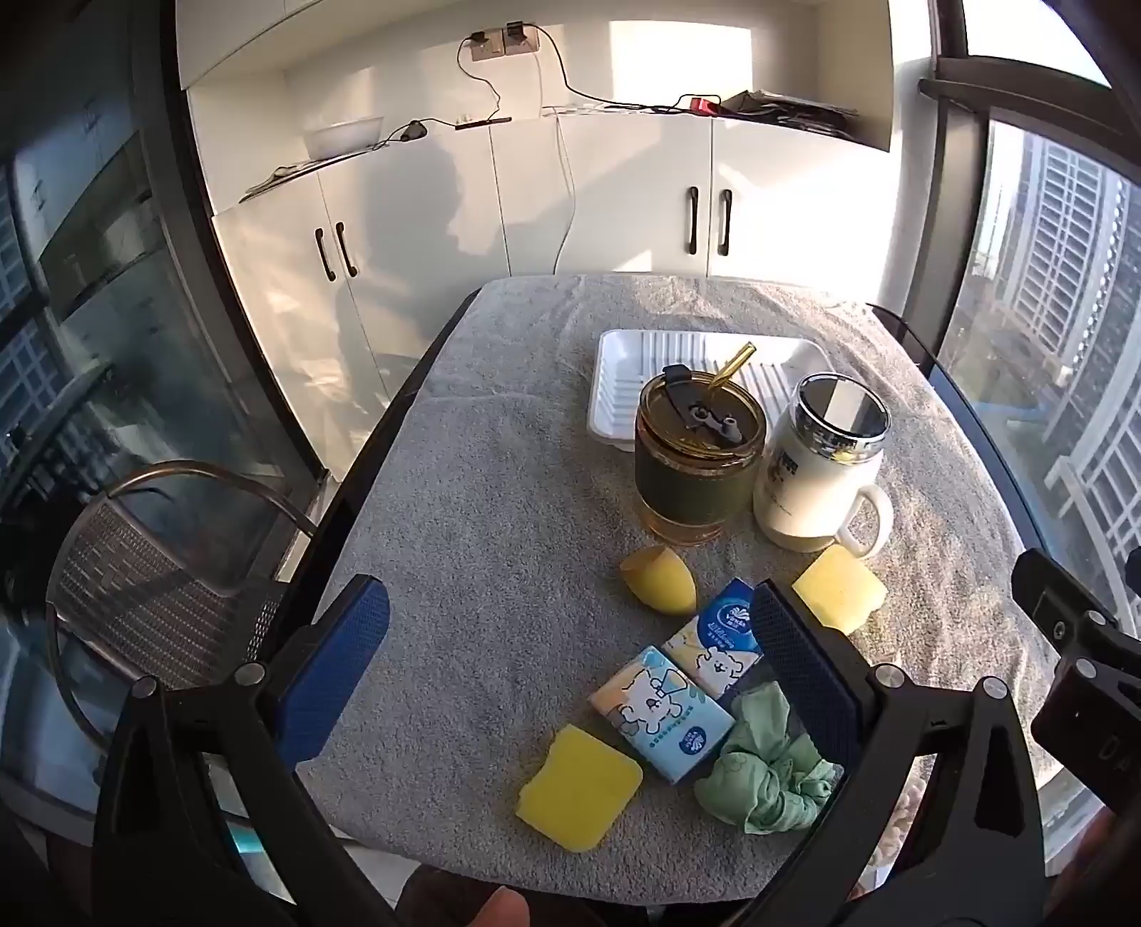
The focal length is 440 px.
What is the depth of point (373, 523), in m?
0.368
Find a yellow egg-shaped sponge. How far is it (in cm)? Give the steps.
Pixel: (660, 587)
Opposite edges: (638, 599), (688, 567)
Span in pixels = sqrt((688 - 638)^2 + (599 - 567)^2) = 59 px
Physical span ≈ 3.9 cm
Depth = focal length * physical span / span in pixels = 440 * 3.9 / 59 = 29.1 cm
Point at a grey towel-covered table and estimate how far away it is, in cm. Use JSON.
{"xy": [485, 443], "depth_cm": 43.1}
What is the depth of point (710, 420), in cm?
27.6
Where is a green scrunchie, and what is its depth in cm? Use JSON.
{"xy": [767, 781], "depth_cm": 16.7}
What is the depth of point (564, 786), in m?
0.191
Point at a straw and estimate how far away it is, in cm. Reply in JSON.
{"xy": [734, 365], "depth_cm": 25.6}
